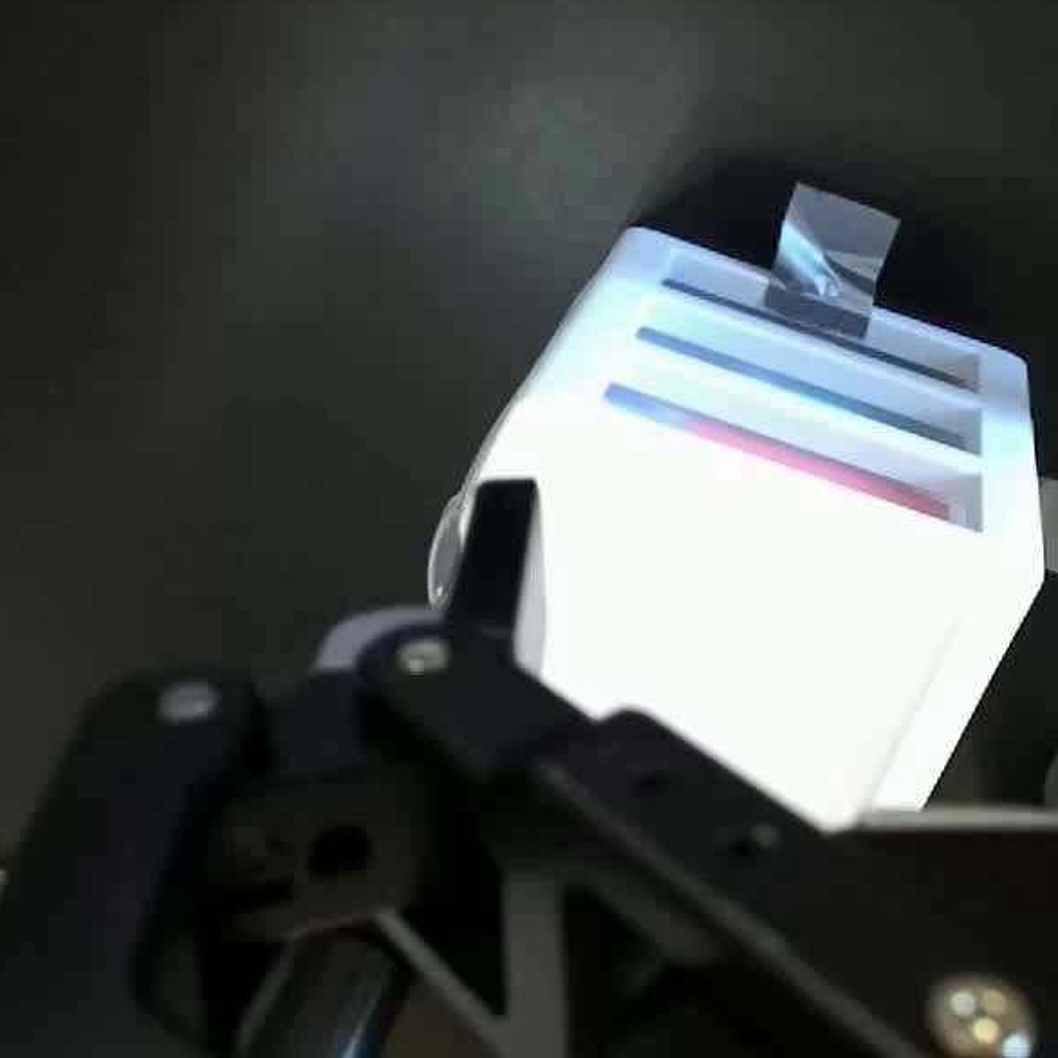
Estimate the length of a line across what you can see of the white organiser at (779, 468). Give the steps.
Physical size ~ 19.2 cm
Edges: (516, 395), (1013, 636)
Size in the image = sqrt((1013 - 516)**2 + (636 - 395)**2) = 552 px
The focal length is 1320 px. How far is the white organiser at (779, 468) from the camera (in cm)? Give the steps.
Distance from the camera = focal length * physical size / size in the image = 1320 * 19.2 / 552 = 45.9 cm
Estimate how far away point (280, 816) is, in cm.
11.0
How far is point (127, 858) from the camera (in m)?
0.089
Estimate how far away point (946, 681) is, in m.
0.474
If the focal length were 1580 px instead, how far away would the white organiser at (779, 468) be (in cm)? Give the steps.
Distance from the camera = focal length * physical size / size in the image = 1580 * 19.2 / 552 = 55.0 cm
